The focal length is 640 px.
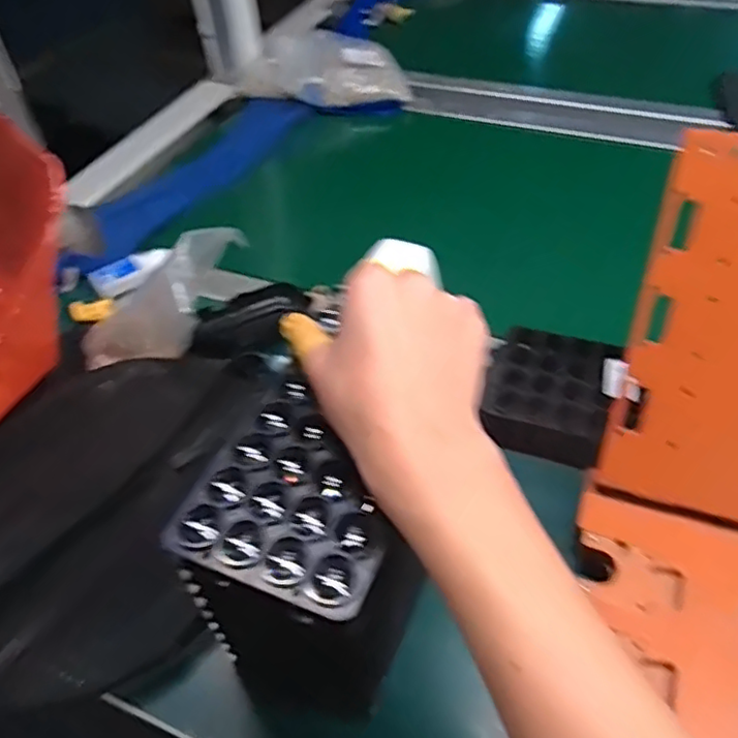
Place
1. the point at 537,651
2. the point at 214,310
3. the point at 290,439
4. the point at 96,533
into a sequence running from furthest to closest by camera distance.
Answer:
the point at 214,310 > the point at 96,533 > the point at 290,439 > the point at 537,651

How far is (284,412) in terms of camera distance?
0.35m

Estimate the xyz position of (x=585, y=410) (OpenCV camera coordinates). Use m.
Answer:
(0.167, 0.032, 0.493)

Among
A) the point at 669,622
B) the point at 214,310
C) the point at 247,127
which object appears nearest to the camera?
the point at 669,622

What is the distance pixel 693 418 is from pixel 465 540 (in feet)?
0.80

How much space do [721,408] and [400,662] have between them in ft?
0.86

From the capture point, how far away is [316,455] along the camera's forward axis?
338 mm

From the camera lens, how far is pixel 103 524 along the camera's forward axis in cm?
46.7

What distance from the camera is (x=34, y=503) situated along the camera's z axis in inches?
17.94

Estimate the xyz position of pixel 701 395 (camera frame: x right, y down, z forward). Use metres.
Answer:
(0.213, 0.017, 0.409)

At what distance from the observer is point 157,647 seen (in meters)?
0.41

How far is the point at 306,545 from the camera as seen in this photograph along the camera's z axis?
304 millimetres

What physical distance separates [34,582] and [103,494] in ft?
0.23

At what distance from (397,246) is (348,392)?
0.782 ft

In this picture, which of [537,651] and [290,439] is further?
[290,439]

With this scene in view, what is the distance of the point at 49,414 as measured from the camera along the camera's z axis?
49.7 centimetres

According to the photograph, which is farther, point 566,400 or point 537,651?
point 566,400

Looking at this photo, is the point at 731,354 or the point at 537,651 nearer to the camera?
the point at 537,651

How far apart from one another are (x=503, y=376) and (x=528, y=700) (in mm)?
334

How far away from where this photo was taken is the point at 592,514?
42.9 cm

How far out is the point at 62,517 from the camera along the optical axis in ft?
1.50

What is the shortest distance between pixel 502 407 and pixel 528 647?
28.1 centimetres

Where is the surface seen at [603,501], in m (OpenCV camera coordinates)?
(0.159, 0.090, 0.435)
